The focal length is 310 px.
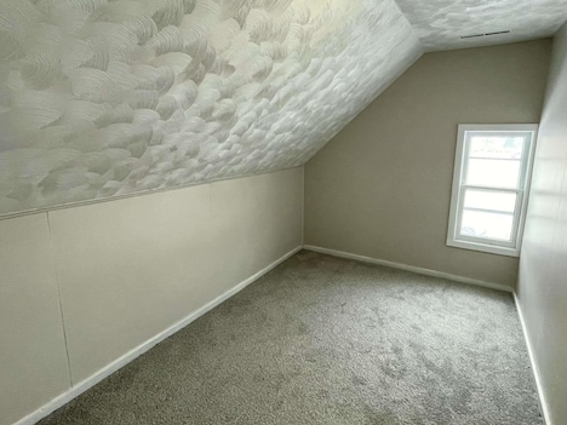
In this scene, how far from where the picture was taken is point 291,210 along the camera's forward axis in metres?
3.75

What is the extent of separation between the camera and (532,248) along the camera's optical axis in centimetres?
226

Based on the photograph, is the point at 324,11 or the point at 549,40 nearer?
the point at 324,11

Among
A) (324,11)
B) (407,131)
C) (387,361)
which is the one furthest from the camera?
(407,131)

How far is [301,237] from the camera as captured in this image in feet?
13.3

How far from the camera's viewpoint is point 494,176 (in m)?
2.91

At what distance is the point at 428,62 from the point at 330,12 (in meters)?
1.90

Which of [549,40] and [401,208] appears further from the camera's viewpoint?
[401,208]

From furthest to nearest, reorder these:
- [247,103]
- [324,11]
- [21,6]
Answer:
1. [247,103]
2. [324,11]
3. [21,6]

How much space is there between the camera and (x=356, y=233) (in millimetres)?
3674

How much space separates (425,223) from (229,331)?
2.21 m

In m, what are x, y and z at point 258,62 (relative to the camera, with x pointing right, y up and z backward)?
(-0.12, 0.73, -1.48)

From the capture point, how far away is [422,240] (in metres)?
3.28

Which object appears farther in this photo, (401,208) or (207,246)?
(401,208)

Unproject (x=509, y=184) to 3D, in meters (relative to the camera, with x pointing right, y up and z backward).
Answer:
(2.13, 0.27, -2.86)

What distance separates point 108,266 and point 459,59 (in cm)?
329

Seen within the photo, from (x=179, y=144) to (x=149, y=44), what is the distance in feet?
2.37

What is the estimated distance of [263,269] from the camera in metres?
3.38

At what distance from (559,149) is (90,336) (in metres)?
2.99

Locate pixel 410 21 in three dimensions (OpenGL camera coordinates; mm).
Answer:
(892, 1350, -2112)

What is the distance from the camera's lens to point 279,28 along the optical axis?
137 cm

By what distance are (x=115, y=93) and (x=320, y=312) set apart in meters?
2.16

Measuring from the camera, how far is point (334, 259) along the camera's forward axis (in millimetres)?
3756
